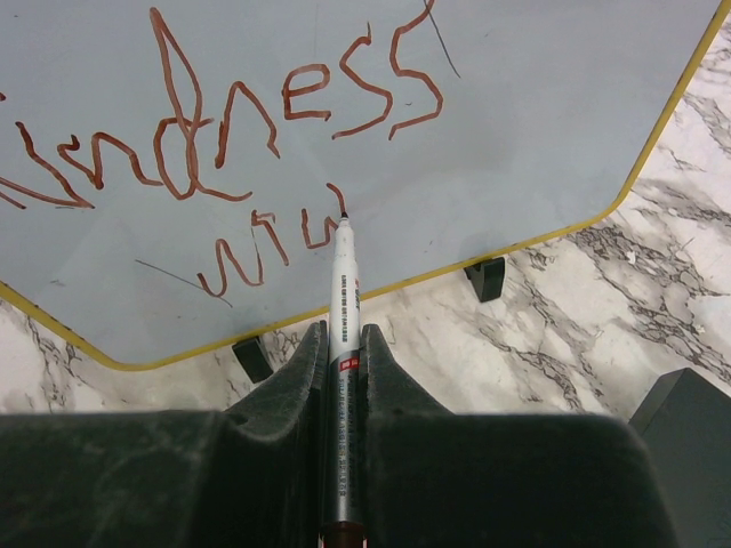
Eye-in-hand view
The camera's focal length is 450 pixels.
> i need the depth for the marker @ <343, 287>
About 0.155 m
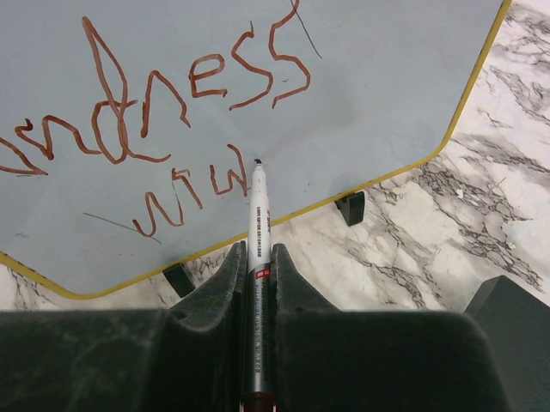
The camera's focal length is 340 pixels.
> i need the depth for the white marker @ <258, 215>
About 0.156 m
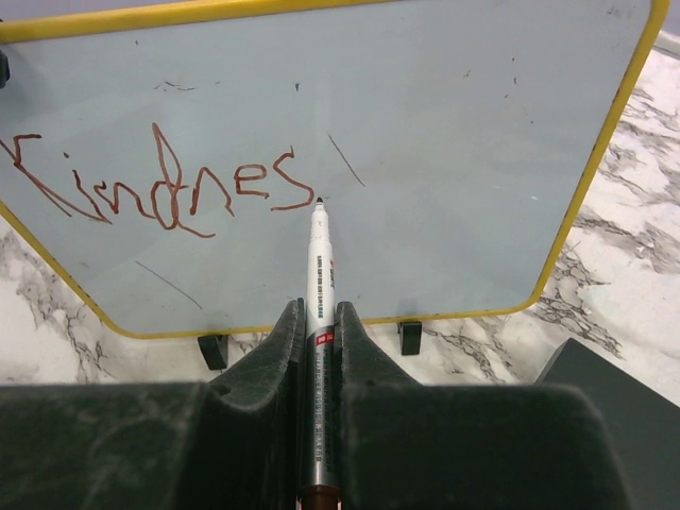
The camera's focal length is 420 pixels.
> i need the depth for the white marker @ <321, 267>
About 0.154 m
